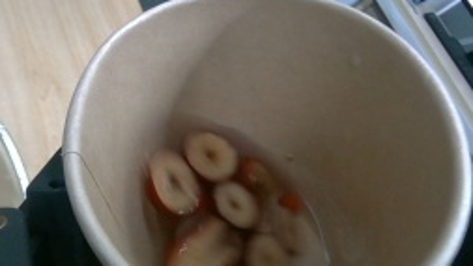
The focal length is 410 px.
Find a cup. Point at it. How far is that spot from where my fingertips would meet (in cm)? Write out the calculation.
Where the fingertips would meet: at (242, 139), depth ≈ 11.2 cm
Cup: at (339, 105), depth ≈ 10.6 cm
Forward = object depth − fingertip depth = 10.6 − 11.2 = -0.6 cm
Right of the fingertips ≈ 2.5 cm
Down from the fingertips ≈ -0.9 cm
Straight-line distance = √(forward² + right² + down²) = √((-0.6)² + 2.5² + (-0.9)²) = 2.7 cm
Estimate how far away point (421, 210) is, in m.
0.077
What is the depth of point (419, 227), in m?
0.075
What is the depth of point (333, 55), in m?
0.099
